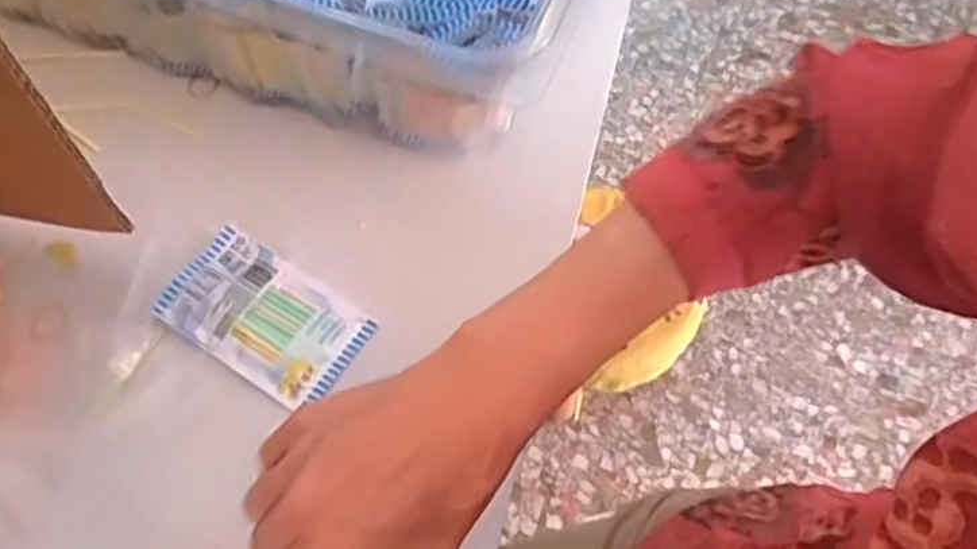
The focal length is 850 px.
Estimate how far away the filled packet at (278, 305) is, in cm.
45.7
